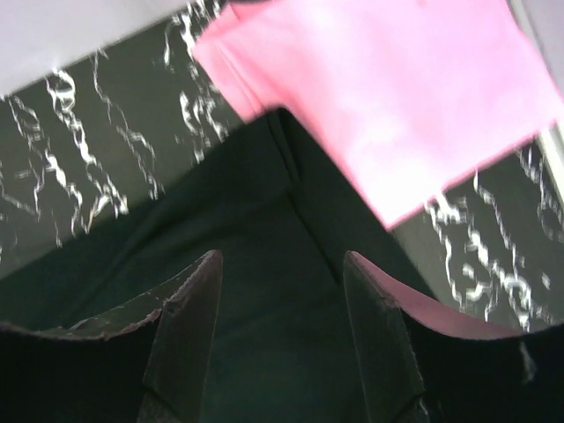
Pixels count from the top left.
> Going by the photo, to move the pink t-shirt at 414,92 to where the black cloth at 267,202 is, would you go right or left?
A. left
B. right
A.
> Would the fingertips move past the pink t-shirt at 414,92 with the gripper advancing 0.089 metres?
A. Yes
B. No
B.
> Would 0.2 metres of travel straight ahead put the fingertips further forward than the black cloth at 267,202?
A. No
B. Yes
B.
